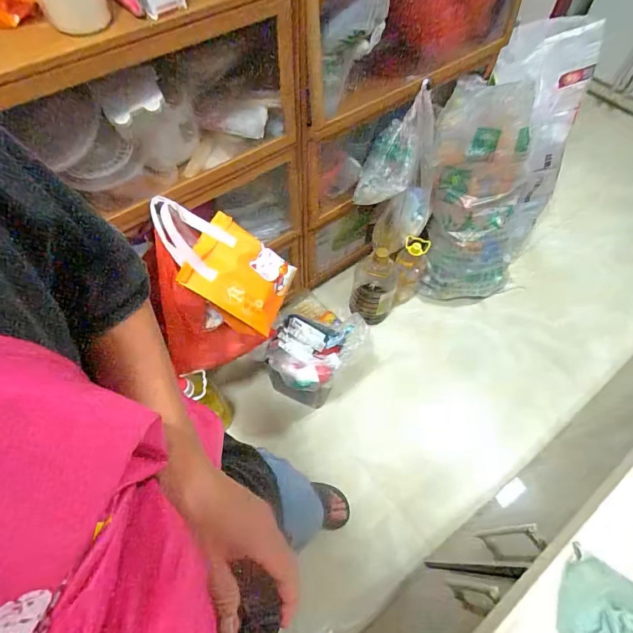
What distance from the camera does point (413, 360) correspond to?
163.9 centimetres

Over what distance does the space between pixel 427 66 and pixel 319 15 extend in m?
0.431

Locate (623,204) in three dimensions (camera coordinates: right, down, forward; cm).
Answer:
(137.7, -50.1, 179.1)

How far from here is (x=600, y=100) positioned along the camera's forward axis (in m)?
2.169

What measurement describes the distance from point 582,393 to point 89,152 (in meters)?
1.694

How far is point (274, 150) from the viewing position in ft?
3.288

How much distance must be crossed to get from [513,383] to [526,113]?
3.170 ft

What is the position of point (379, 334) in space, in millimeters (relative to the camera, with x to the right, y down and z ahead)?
(255, 72, 1604)

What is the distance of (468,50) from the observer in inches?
45.52

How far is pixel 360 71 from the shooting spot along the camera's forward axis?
100.9cm

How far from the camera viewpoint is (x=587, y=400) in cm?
144.6

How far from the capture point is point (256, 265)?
93.9 cm

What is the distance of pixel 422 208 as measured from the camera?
1419 mm

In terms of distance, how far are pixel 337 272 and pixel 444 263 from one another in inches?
16.95

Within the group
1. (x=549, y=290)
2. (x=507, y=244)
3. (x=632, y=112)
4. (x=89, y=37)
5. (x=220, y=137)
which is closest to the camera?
(x=89, y=37)

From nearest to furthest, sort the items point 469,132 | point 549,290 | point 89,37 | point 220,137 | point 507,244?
point 89,37
point 220,137
point 469,132
point 507,244
point 549,290

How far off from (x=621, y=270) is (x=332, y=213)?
125.7 centimetres

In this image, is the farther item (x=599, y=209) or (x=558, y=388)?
(x=599, y=209)

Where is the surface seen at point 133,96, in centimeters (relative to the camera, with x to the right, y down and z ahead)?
(-33.1, -39.9, 72.5)

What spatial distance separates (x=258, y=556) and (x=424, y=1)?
1184mm

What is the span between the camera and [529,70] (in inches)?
48.99

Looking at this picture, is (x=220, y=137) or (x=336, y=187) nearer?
(x=220, y=137)

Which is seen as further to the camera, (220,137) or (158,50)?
(220,137)
